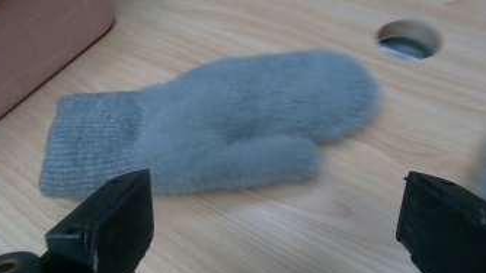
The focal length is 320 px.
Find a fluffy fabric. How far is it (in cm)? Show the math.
Location: (224, 128)
Edge pixels: (48, 141), (376, 109)
Size in the image = sqrt((376 - 48)^2 + (141 - 109)^2) = 330 px
Physical size ≈ 21.4 cm
Distance from the camera = focal length * physical size / size in the image = 320 * 21.4 / 330 = 20.8 cm
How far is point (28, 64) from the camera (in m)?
0.256
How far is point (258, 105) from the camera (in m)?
0.203
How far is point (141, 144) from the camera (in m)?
0.198
